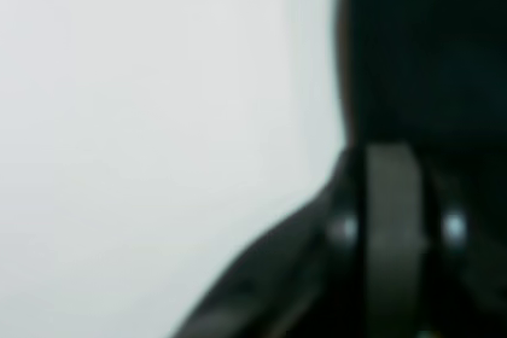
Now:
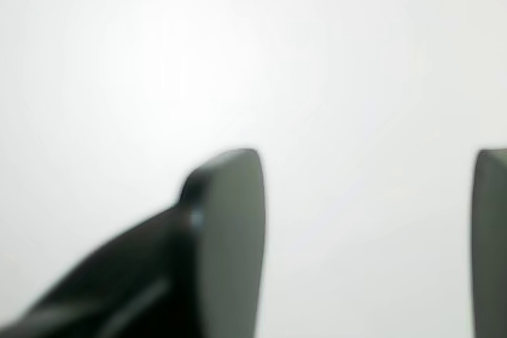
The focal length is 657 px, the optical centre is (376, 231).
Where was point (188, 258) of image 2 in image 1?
on the gripper
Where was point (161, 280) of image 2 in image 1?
on the gripper
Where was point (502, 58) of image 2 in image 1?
out of view
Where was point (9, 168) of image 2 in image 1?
out of view
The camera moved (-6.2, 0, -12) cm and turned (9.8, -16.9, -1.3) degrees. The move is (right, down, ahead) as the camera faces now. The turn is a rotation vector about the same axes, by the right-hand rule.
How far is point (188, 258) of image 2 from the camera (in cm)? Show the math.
Match in image 1: it moves with the camera, so can't triangulate
Depth by eye: about 8.5 cm
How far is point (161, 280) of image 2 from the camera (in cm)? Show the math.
Match in image 1: it moves with the camera, so can't triangulate
Depth by eye: about 8.3 cm
